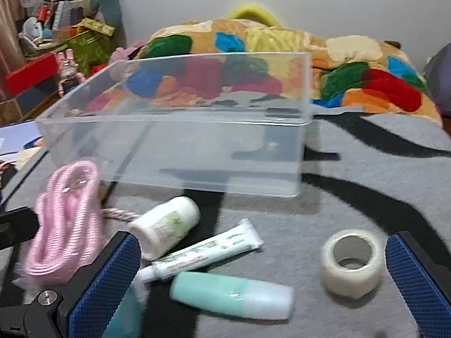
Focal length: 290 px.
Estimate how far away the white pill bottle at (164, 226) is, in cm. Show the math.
Actual size ≈ 3.0 cm
Edges: (153, 207), (176, 246)
Size in the image = √((176 − 153)² + (246 − 207)²) = 45 px
Distance from the camera = focal length × actual size / size in the image = 290 × 3.0 / 45 = 19.3 cm
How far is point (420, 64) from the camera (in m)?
1.652
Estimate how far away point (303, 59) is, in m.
0.307
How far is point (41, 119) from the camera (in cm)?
22.2
